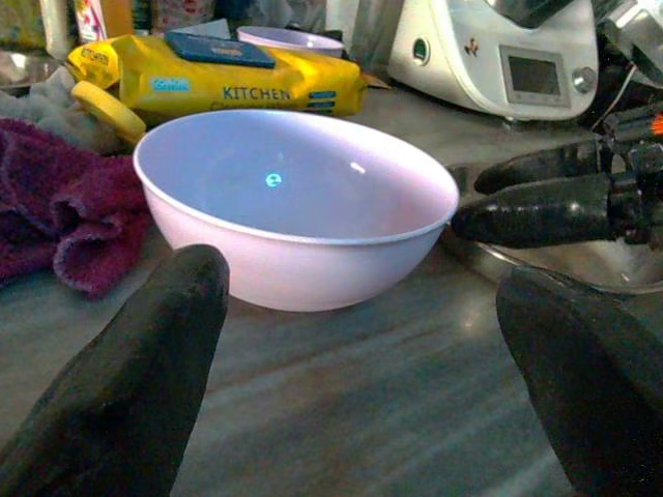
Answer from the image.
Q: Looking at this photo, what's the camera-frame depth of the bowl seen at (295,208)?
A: Maybe 0.238 m.
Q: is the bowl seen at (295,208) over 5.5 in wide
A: nope
